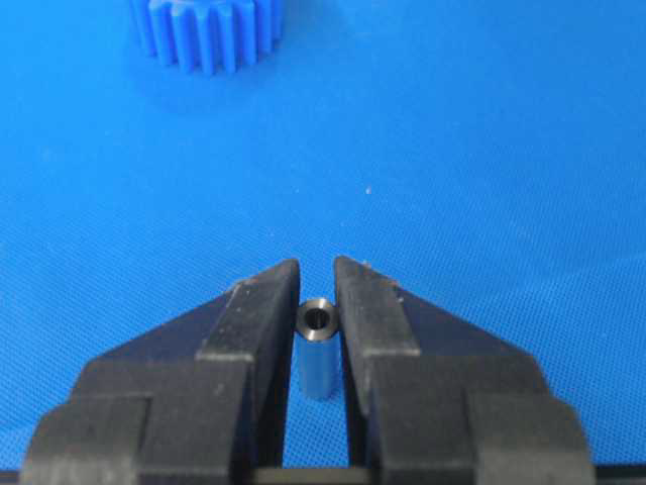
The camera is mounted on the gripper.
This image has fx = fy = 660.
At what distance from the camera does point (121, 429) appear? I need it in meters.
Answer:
Around 0.079 m
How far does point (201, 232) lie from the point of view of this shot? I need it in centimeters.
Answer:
Around 23.4 cm
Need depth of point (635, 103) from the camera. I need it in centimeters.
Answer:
Around 28.0 cm
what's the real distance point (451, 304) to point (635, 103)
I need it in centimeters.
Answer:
Around 13.4 cm
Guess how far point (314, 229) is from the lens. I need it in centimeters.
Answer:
Around 23.8 cm
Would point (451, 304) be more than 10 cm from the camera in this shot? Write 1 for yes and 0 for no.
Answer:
1
